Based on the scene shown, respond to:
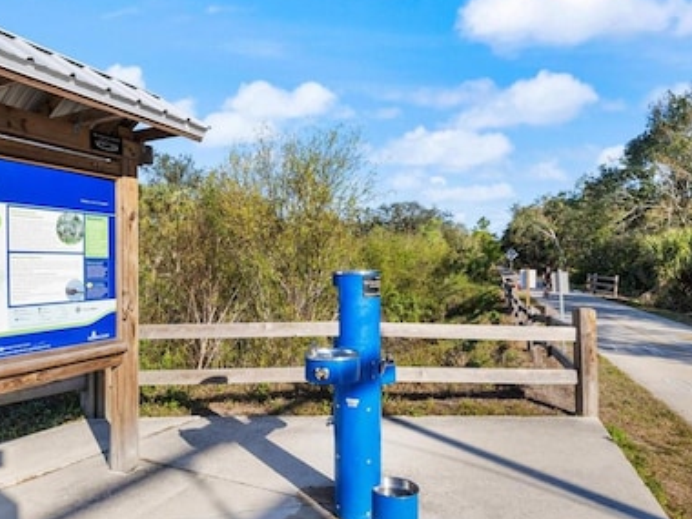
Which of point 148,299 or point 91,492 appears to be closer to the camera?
point 91,492

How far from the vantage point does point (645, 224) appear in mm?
40328

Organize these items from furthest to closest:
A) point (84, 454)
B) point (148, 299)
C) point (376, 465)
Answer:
point (148, 299), point (84, 454), point (376, 465)

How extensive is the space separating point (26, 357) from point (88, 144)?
4.91 ft

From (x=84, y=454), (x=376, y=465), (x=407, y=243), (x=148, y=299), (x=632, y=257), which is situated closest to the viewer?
(x=376, y=465)

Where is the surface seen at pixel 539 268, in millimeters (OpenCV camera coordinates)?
(16131, 826, 54174)

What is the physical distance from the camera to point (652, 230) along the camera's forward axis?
128 feet

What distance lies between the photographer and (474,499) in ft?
13.7

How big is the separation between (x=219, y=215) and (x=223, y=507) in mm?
5293

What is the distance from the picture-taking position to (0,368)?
3.23m

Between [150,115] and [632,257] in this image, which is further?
[632,257]

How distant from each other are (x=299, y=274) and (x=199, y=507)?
555cm

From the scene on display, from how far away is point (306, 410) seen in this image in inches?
257

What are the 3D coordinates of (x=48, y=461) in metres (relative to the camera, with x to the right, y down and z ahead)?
(-2.38, 1.61, 4.55)

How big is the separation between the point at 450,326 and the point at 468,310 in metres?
9.50

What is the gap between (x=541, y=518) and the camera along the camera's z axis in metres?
3.93

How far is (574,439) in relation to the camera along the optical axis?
566 cm

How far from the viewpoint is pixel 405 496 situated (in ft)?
11.9

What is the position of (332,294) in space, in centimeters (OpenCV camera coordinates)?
(-24, 54, 941)

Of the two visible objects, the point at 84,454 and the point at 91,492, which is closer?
the point at 91,492

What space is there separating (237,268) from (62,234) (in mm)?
4891

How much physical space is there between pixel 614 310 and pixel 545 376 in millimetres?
17969

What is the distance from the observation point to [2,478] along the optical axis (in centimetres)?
416
